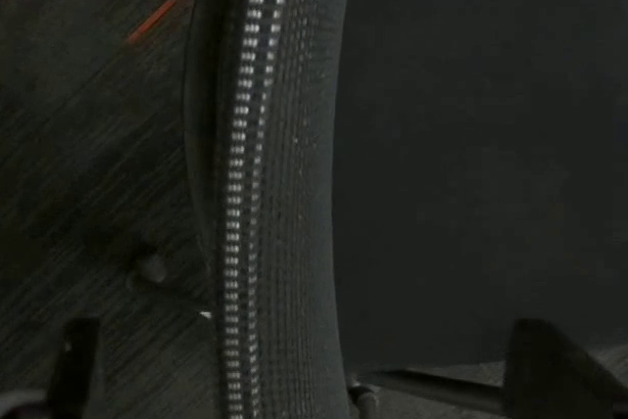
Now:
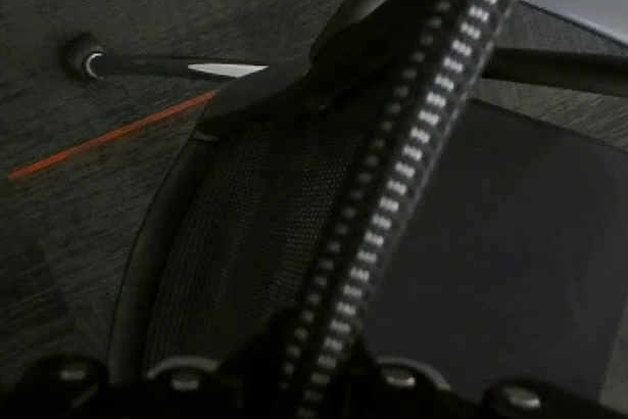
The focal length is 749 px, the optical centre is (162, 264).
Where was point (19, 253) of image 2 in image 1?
[160, 109]
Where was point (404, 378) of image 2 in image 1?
on the gripper
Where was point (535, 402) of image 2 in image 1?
on the gripper
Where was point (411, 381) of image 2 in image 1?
on the gripper
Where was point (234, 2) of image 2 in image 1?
out of view
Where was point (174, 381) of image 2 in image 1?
on the gripper
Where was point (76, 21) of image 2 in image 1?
out of view
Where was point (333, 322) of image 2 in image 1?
on the gripper
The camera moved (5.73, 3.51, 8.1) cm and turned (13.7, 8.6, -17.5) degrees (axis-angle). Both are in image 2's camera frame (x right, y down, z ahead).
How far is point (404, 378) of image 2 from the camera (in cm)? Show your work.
Match in image 1: it moves with the camera, so can't triangulate
Depth by eye ≈ 12.9 cm
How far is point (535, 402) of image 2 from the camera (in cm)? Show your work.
Match in image 1: it moves with the camera, so can't triangulate
Depth by eye ≈ 11.9 cm
